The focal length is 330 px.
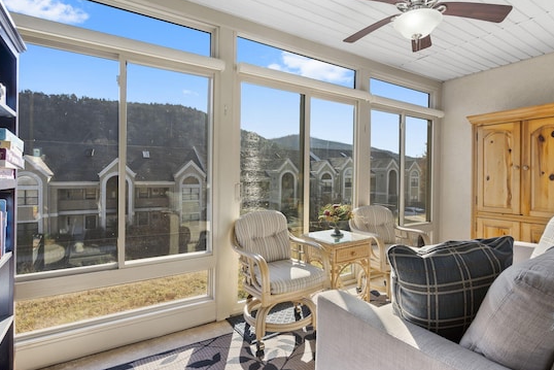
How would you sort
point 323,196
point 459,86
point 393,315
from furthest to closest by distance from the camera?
point 459,86
point 323,196
point 393,315

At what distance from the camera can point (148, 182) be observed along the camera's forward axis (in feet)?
8.48

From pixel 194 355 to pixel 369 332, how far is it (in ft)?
5.20

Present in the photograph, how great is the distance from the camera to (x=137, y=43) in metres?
2.39

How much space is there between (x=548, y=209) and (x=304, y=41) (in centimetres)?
286

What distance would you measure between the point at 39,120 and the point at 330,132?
250cm

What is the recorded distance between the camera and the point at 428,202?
4476 millimetres

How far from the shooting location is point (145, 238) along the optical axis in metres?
2.59

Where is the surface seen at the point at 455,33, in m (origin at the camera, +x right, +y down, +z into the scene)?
(1.68, -1.43, 2.93)

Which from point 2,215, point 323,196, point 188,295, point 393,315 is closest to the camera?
point 393,315

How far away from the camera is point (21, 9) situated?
2123 millimetres

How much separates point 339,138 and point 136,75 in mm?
2086

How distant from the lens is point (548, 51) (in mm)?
3259

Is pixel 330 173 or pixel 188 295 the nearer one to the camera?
pixel 188 295

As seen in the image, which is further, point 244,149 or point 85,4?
point 244,149

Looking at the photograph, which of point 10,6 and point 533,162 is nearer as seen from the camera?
point 10,6

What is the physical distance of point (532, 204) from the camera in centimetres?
308

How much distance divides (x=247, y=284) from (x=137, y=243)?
35.1 inches

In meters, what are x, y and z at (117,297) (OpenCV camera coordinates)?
(-1.17, 0.83, 2.53)

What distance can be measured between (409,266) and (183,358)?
1.80m

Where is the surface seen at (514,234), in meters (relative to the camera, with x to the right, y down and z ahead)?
(2.46, 0.51, 3.24)

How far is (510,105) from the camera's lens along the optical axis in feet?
12.1

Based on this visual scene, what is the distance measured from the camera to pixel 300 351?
2306 mm
